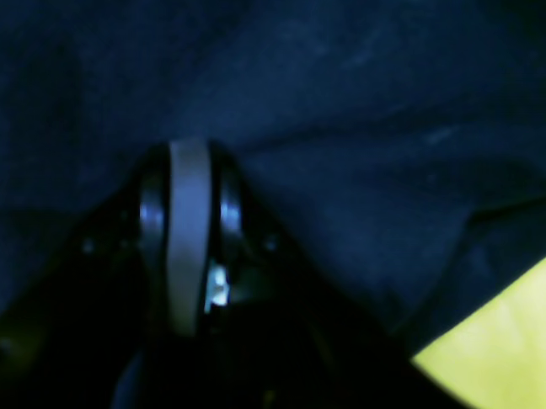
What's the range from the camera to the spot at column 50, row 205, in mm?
107mm
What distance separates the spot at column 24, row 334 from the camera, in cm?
6.1cm
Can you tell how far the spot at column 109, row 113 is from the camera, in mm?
114mm
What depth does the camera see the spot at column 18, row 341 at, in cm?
6.0cm
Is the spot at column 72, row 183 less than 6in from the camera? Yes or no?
yes
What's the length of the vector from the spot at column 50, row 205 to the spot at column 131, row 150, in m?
0.025m
